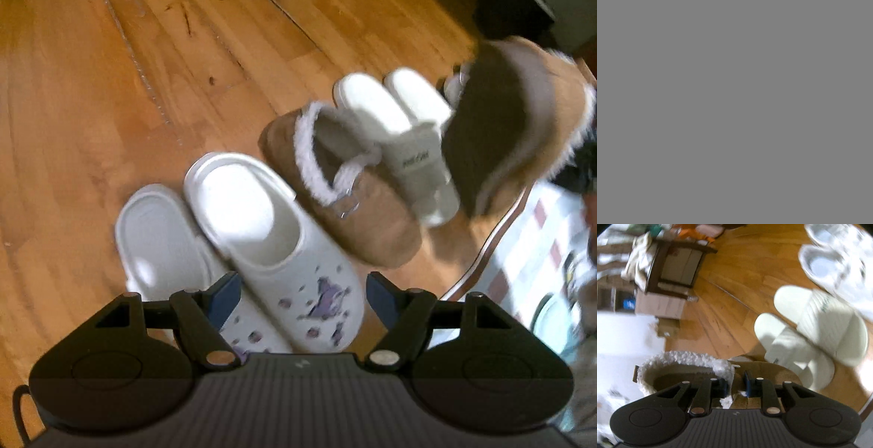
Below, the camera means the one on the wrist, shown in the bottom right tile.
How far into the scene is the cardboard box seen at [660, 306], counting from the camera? 1235 mm
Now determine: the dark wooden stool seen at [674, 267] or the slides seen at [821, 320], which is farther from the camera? the dark wooden stool
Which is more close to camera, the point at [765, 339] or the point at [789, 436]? the point at [789, 436]
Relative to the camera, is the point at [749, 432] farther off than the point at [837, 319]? no
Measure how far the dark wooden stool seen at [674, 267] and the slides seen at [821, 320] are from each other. 1291 mm
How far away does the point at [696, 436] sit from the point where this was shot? 40 mm
